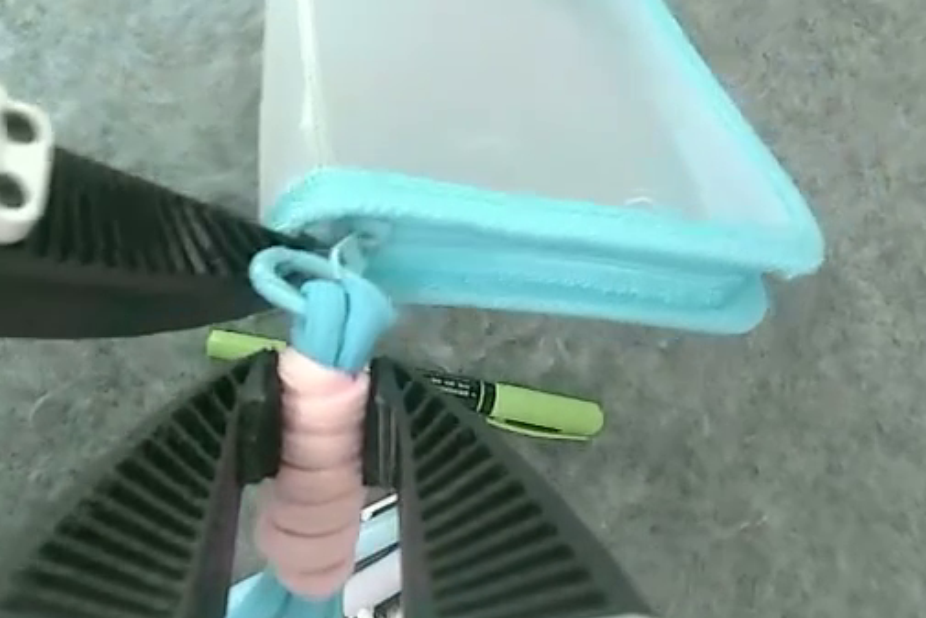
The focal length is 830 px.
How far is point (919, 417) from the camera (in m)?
0.321
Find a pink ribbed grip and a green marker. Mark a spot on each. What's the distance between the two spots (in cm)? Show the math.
Pink ribbed grip: at (308, 525), depth ≈ 13.4 cm
Green marker: at (519, 409), depth ≈ 29.3 cm
Offset across the image ≈ 6.8 cm
Depth offset = 29.3 - 13.4 = 15.9 cm
Straight-line distance = √(offset across the image² + depth offset²) = √(6.8² + 15.9²) = 17.3 cm
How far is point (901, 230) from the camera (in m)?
0.334
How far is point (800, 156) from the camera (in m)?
0.335
